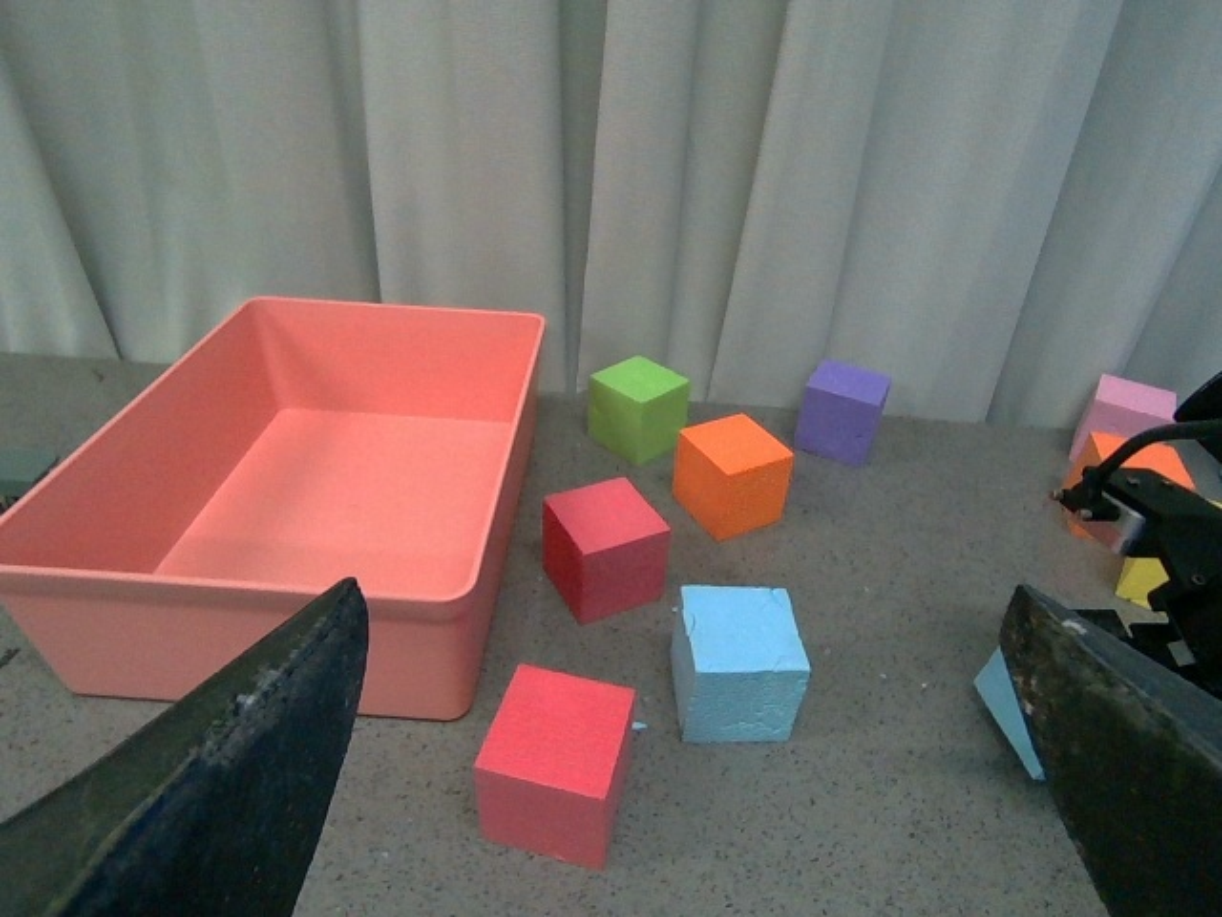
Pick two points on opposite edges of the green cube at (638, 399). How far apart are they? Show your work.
True size ≈ 8.3 cm
Endpoints: (613, 452), (656, 365)
Apparent size = √((656 − 613)² + (452 − 365)²) = 97 px
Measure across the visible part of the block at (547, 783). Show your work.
True size ≈ 8.2 cm
Endpoints: (531, 851), (573, 676)
Apparent size = √((573 − 531)² + (851 − 676)²) = 180 px
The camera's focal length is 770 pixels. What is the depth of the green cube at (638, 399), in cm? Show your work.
Distance from the camera = focal length × true size / apparent size = 770 × 8.3 / 97 = 65.9 cm
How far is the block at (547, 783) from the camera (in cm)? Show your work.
Distance from the camera = focal length × true size / apparent size = 770 × 8.2 / 180 = 35.1 cm
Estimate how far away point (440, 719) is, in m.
0.413
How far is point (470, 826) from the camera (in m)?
0.368
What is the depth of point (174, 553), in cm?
51.1
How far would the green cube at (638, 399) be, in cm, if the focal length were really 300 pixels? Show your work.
Distance from the camera = focal length × true size / apparent size = 300 × 8.3 / 97 = 25.7 cm
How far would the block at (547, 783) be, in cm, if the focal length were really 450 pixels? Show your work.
Distance from the camera = focal length × true size / apparent size = 450 × 8.2 / 180 = 20.5 cm
